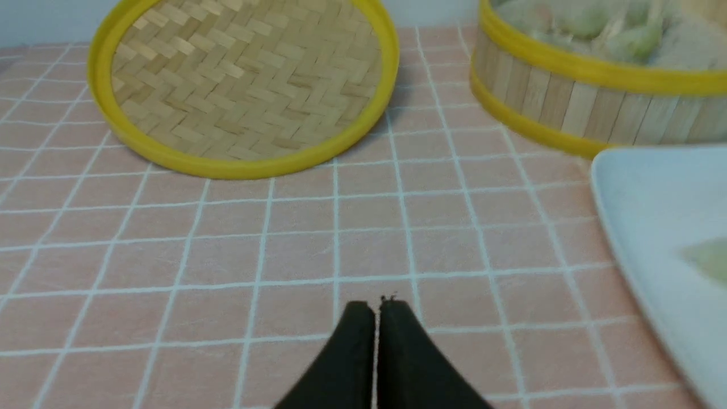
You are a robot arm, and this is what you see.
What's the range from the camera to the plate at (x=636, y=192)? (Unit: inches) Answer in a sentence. The camera is 14.3 in from the plate at (x=636, y=192).
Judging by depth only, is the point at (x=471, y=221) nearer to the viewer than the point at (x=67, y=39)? Yes
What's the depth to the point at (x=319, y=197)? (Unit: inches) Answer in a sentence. I'd estimate 14.7 in.
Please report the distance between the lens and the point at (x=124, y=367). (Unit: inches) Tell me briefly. About 10.5 in from the camera.
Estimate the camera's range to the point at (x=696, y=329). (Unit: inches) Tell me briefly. 11.3 in.
